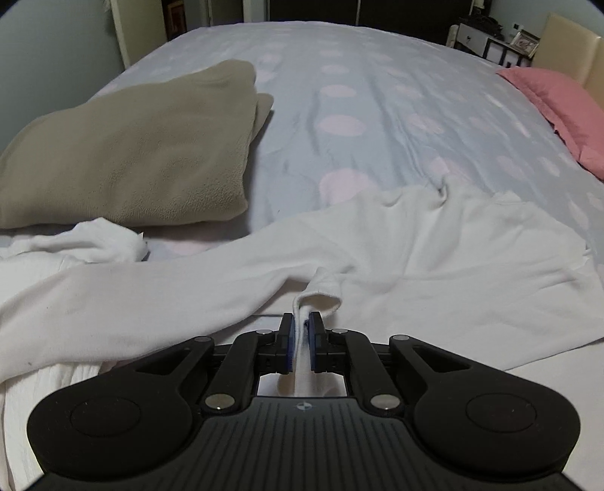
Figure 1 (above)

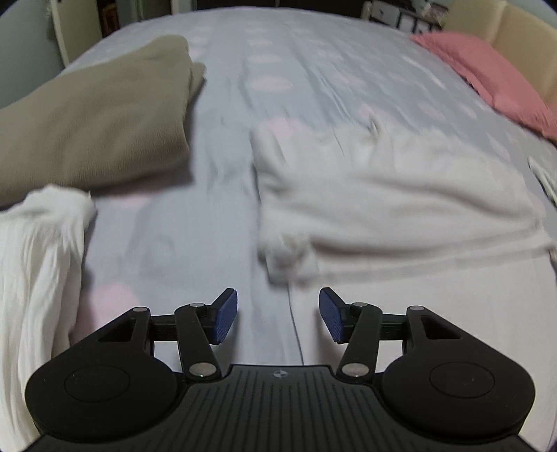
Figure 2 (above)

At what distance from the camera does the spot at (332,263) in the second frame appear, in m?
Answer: 0.196
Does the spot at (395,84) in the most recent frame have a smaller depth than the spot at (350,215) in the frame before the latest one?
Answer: No.
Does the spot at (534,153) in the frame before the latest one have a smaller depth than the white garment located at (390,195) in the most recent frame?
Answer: No.
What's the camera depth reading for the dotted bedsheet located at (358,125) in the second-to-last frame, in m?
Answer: 0.404
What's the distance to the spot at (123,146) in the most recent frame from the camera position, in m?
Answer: 0.198
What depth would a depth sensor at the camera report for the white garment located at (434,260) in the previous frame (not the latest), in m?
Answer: 0.250
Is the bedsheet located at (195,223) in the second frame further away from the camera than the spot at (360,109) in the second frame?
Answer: No.
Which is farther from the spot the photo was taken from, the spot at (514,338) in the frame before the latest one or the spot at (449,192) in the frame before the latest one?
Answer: spot at (449,192) in the frame before the latest one
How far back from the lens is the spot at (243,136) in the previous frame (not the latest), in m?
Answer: 0.263
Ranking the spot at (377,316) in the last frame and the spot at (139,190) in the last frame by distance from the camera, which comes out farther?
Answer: spot at (139,190) in the last frame
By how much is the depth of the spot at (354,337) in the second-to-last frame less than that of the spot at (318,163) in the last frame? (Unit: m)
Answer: 0.155
